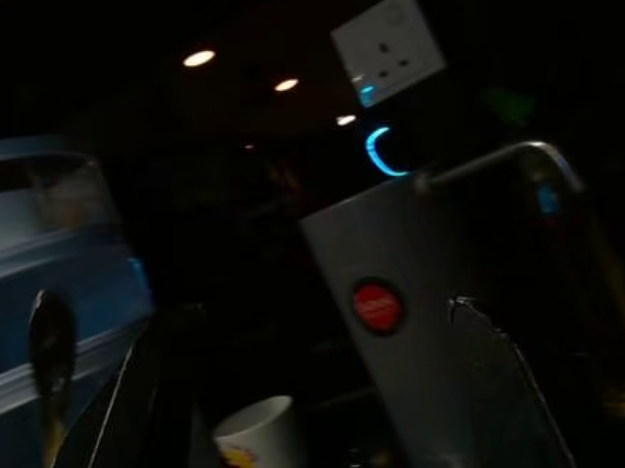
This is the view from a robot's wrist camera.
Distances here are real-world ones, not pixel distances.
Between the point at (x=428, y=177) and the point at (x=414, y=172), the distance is 11 millimeters.
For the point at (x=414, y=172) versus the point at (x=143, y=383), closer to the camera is the point at (x=143, y=383).
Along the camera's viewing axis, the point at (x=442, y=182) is 439 millimeters out.
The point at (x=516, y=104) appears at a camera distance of 490 millimeters.
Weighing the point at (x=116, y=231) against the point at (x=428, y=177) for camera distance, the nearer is the point at (x=428, y=177).
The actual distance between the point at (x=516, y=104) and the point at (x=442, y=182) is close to 114 millimeters.
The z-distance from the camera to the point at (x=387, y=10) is 581 millimeters.
